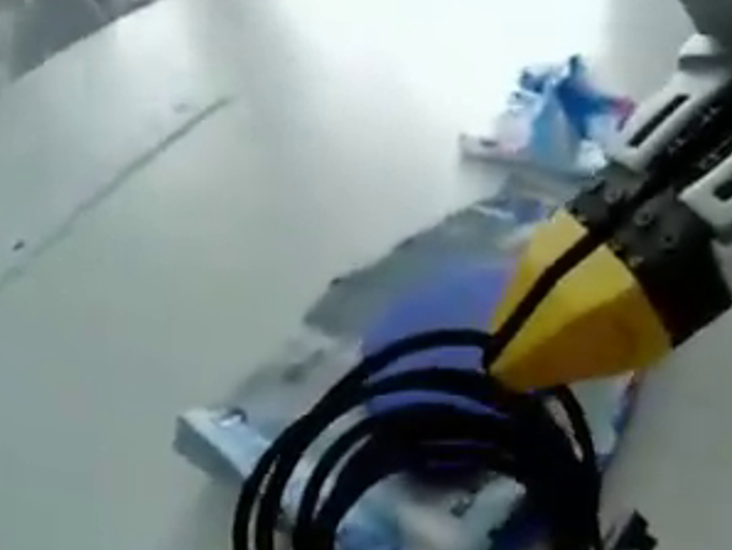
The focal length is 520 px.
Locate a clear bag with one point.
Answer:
[438, 509]

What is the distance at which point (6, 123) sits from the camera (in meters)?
0.552

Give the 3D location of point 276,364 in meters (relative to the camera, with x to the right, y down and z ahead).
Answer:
(-0.035, 0.035, 0.201)

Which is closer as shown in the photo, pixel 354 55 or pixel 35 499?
pixel 35 499

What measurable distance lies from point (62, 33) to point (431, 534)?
163.4cm

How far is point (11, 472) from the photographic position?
0.607ft

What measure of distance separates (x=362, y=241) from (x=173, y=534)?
0.566 ft

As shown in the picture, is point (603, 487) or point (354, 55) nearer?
point (603, 487)

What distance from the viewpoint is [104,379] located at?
223mm

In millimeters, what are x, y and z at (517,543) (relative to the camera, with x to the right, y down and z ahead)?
(53, 86, 151)

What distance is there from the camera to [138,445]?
0.639ft

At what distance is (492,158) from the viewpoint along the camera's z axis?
1.081 feet

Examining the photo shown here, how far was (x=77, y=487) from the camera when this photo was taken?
18.0 centimetres

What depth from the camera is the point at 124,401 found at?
0.212m

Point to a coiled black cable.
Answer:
[426,435]

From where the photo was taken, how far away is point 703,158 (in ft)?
0.389

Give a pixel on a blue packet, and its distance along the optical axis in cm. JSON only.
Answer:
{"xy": [549, 116], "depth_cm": 28.9}

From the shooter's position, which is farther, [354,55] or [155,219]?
[354,55]

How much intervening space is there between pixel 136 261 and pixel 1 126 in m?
0.475

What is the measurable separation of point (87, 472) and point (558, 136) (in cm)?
30.6
